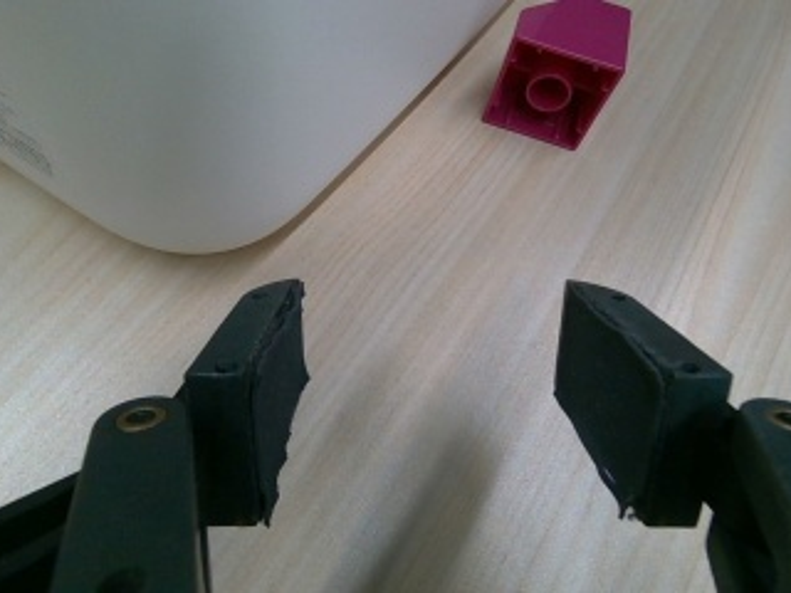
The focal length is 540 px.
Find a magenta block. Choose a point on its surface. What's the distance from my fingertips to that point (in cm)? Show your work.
Where the fingertips would meet: at (433, 332), depth ≈ 11.4 cm
Magenta block: at (567, 53), depth ≈ 14.3 cm
Forward = object depth − fingertip depth = 14.3 − 11.4 = 2.9 cm
Right of the fingertips ≈ 3.9 cm
Down from the fingertips ≈ -7.3 cm
Straight-line distance = √(forward² + right² + down²) = √(2.9² + 3.9² + (-7.3)²) = 8.8 cm
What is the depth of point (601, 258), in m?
0.153
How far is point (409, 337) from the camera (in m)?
0.134
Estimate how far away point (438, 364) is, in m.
0.132
